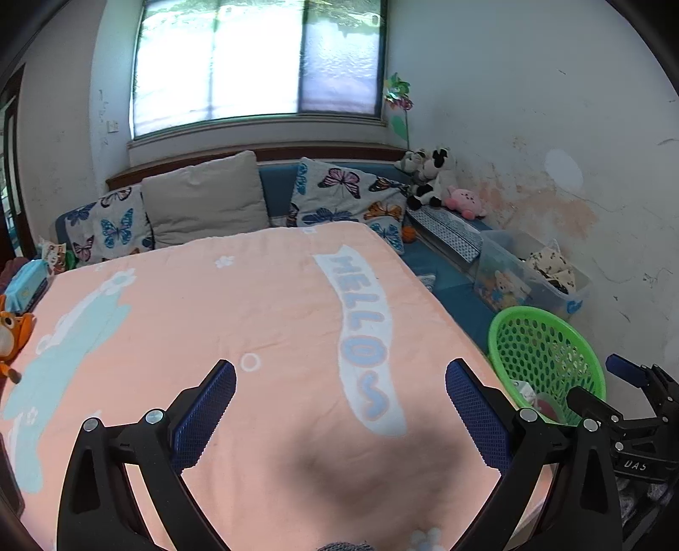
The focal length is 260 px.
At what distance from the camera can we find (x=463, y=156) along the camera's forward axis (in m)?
1.18

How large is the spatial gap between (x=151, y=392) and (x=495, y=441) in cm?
34.0

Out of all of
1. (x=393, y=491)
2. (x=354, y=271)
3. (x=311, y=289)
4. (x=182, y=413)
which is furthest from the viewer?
(x=354, y=271)

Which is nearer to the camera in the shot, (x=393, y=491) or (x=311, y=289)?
(x=393, y=491)

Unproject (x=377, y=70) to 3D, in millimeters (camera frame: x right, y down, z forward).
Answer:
(322, -1809, 1594)

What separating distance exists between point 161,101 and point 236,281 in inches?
78.33

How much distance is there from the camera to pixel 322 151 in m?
1.48

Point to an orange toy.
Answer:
(13, 339)

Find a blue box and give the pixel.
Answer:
(28,284)

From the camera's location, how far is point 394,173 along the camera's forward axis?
53.66 inches

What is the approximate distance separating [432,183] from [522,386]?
47.45 inches

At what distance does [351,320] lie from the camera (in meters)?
0.38

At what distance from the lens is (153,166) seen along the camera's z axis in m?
1.18

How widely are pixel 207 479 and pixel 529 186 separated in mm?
1317

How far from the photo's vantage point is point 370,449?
220 millimetres

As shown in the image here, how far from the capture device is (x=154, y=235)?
1040mm

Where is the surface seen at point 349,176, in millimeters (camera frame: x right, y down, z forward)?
(53, -559, 1215)

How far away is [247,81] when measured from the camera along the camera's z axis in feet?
4.62

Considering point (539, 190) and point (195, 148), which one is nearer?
point (539, 190)
